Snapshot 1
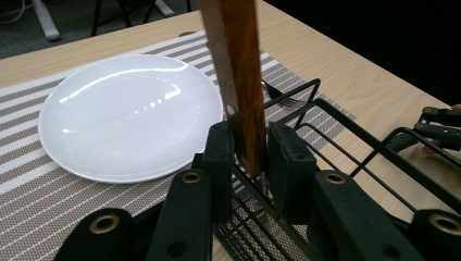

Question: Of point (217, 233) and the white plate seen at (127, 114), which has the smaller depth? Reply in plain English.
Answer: Comparing point (217, 233) and the white plate seen at (127, 114), the smaller distance from the camera belongs to point (217, 233).

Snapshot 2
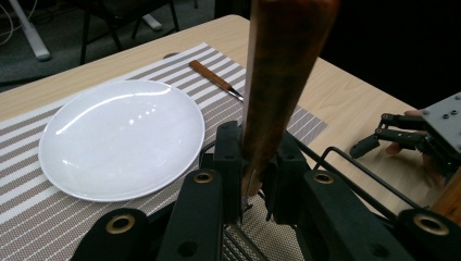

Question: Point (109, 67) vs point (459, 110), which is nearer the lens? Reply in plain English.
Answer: Of the two, point (109, 67) and point (459, 110), the one nearest the camera is point (459, 110).

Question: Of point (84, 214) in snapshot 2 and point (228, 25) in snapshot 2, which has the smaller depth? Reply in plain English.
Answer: Looking at point (84, 214) in snapshot 2 and point (228, 25) in snapshot 2, what sits nearer the lens is point (84, 214) in snapshot 2.

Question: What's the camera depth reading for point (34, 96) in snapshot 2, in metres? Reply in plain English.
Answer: The photo places point (34, 96) in snapshot 2 at a depth of 0.356 metres.

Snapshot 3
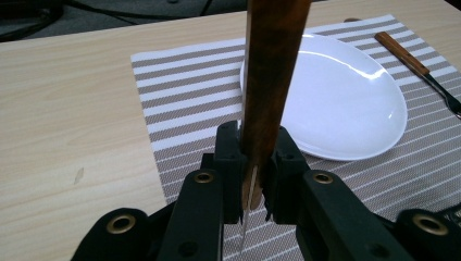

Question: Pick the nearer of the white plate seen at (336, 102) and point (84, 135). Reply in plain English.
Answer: Between the white plate seen at (336, 102) and point (84, 135), the one closer to the camera is point (84, 135).

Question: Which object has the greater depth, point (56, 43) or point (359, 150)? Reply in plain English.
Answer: Of point (56, 43) and point (359, 150), the one sitting further away is point (56, 43).

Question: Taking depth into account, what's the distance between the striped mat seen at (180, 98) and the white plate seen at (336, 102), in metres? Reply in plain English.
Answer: The estimated distance from the white plate seen at (336, 102) to the striped mat seen at (180, 98) is 0.190 metres.

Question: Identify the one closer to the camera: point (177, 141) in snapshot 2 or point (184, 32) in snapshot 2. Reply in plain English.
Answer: Weighing point (177, 141) in snapshot 2 against point (184, 32) in snapshot 2 for camera distance, the nearer is point (177, 141) in snapshot 2.

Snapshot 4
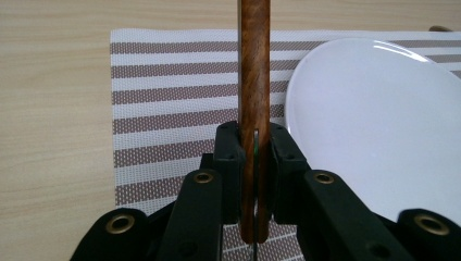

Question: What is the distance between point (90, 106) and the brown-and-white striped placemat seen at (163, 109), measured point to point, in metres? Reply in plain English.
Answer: The distance from point (90, 106) to the brown-and-white striped placemat seen at (163, 109) is 0.048 metres.

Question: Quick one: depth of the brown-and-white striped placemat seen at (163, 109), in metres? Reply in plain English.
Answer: The depth of the brown-and-white striped placemat seen at (163, 109) is 0.167 metres.

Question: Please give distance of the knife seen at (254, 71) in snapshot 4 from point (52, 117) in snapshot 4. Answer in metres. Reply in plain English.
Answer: A string stretched from the knife seen at (254, 71) in snapshot 4 to point (52, 117) in snapshot 4 would measure 0.139 metres.

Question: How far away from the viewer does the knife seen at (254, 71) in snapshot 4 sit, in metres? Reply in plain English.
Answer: Relative to the camera, the knife seen at (254, 71) in snapshot 4 sits at a depth of 0.085 metres.

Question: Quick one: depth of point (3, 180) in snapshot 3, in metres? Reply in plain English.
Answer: Point (3, 180) in snapshot 3 is at a depth of 0.209 metres.

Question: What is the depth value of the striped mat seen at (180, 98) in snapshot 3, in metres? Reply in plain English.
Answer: The range from the camera to the striped mat seen at (180, 98) in snapshot 3 is 0.277 metres.

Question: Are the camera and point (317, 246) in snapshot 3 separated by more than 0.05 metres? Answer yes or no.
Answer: Yes

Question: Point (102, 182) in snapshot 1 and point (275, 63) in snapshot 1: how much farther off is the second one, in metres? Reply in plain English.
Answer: The depth offset of point (275, 63) in snapshot 1 relative to point (102, 182) in snapshot 1 is 0.182 metres.

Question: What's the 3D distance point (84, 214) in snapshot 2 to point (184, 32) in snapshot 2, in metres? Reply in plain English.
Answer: The direct distance between point (84, 214) in snapshot 2 and point (184, 32) in snapshot 2 works out to 0.410 metres.

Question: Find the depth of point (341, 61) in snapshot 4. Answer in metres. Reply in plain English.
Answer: Point (341, 61) in snapshot 4 has a depth from the camera of 0.208 metres.

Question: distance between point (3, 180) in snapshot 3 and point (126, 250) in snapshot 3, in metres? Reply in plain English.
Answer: The direct distance between point (3, 180) in snapshot 3 and point (126, 250) in snapshot 3 works out to 0.239 metres.

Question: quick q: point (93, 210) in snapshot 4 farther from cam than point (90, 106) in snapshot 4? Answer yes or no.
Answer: No

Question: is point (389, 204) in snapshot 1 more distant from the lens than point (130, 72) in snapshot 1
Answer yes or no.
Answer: No

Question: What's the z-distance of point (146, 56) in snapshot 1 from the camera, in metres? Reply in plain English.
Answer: The estimated depth of point (146, 56) in snapshot 1 from the camera is 0.334 metres.

